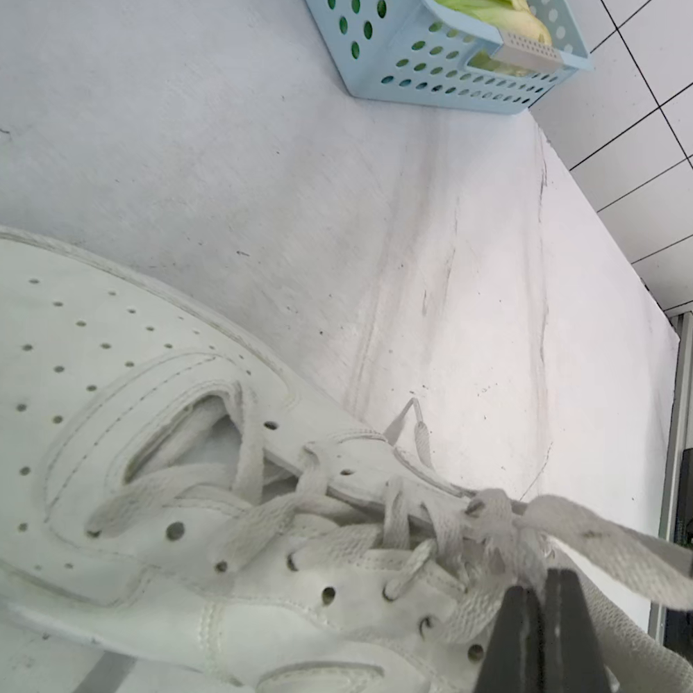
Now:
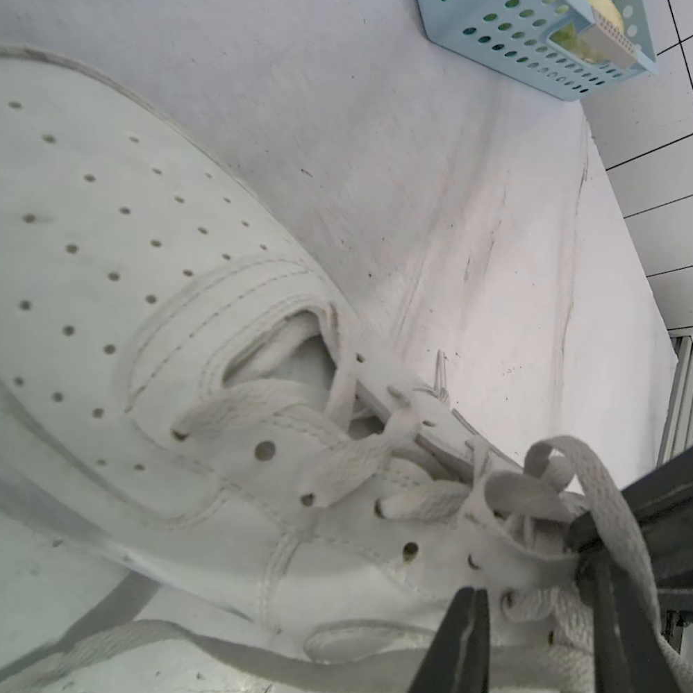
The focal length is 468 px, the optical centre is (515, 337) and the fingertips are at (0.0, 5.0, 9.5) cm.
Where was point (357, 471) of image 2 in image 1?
[260, 533]
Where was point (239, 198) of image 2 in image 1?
[145, 306]
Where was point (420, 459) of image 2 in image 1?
[327, 510]
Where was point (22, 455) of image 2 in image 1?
out of view
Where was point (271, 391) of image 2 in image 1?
[169, 478]
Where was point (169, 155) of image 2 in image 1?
[70, 285]
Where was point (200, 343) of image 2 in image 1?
[104, 449]
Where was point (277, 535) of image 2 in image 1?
[202, 602]
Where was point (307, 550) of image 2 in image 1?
[232, 610]
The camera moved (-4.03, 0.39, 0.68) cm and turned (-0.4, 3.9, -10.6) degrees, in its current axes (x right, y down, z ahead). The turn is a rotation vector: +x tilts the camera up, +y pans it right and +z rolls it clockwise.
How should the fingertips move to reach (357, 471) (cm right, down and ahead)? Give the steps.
Match in image 1: (260, 533)
Lens distortion: small
Without the rotation = (260, 533) rotated by (0.4, -3.9, 10.6) degrees = (185, 482)
Disparity in x = 185 - 357 = -172 px
Pixels from centre = 185 - 515 = -330 px
Depth = (focal length * move right - pixels from centre * move ahead) / disparity = (468 * (-4.03) - (-330) * 0.68) / (-172) = (-1886.04 - (-224.4)) / (-172) = -1661.64 / (-172) = 9.7 cm
Right of the camera ≈ -3.3 cm
Down from the camera ≈ 2.6 cm
Offset = (right, down, depth) - fingertips = (-3.3, 2.6, 9.7) - (0.0, 5.0, 9.5) = (-3.3, -2.4, 0.2) cm
If I closed now, would that point be between the fingertips? no
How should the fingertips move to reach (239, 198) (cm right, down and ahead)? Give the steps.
Match in image 1: (145, 306)
Lens distortion: small
Without the rotation = (145, 306) rotated by (0.4, -3.9, 10.6) degrees = (103, 226)
Disparity in x = 103 - 239 = -136 px
Pixels from centre = 103 - 515 = -412 px
Depth = (focal length * move right - pixels from centre * move ahead) / disparity = (468 * (-4.03) - (-412) * 0.68) / (-136) = (-1886.04 - (-280.16)) / (-136) = -1605.88 / (-136) = 11.8 cm
Right of the camera ≈ -7.0 cm
Down from the camera ≈ -3.3 cm
Offset = (right, down, depth) - fingertips = (-7.0, -3.3, 11.8) - (0.0, 5.0, 9.5) = (-7.0, -8.3, 2.3) cm
If I closed now, would that point be between the fingertips? no
